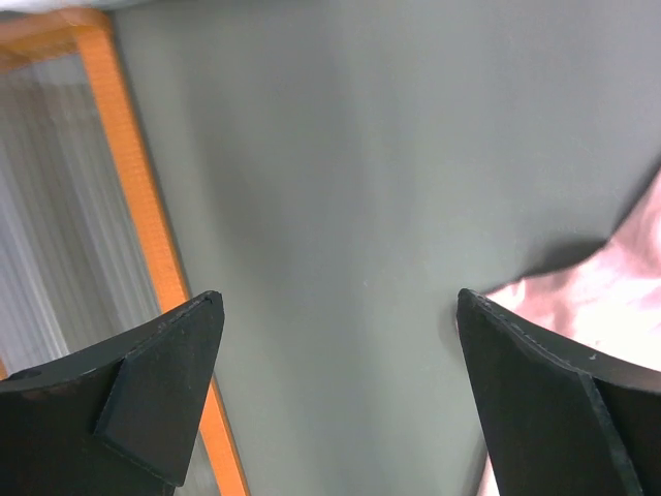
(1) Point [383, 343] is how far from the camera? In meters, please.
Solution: 0.313
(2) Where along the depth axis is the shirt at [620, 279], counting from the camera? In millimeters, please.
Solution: 262
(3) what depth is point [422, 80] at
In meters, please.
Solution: 0.280
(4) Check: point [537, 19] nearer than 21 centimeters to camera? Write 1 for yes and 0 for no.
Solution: 0
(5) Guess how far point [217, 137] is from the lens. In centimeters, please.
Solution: 29.2
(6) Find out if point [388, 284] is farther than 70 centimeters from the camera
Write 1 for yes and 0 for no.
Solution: 0
